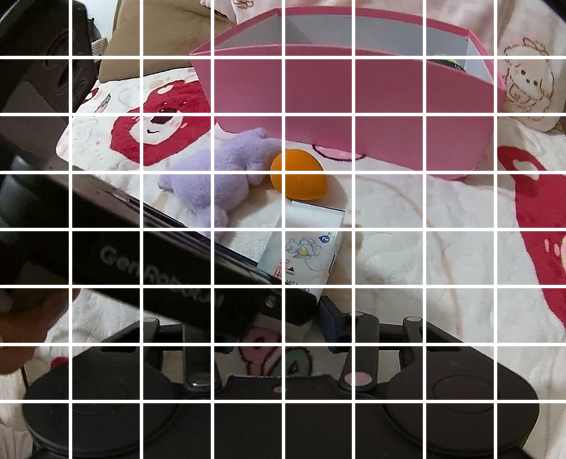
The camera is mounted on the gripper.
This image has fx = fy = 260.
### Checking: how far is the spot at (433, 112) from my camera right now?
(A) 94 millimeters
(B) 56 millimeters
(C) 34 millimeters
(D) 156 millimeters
(D) 156 millimeters

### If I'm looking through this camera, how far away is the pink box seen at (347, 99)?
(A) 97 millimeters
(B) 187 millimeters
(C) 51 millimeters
(B) 187 millimeters

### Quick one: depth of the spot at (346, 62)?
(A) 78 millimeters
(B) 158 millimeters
(B) 158 millimeters

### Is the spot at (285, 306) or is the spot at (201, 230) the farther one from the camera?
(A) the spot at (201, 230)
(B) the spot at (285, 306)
(A) the spot at (201, 230)

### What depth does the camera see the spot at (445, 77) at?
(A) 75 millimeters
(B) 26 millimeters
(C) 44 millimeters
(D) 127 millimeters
(D) 127 millimeters

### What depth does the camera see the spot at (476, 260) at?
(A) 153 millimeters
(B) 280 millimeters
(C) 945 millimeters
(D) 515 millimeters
(A) 153 millimeters

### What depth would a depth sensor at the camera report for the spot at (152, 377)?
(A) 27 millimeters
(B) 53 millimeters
(B) 53 millimeters

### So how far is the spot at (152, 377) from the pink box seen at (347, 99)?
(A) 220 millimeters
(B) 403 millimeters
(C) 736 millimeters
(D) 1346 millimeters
(A) 220 millimeters

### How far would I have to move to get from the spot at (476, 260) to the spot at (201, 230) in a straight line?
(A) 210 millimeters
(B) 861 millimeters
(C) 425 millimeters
(A) 210 millimeters

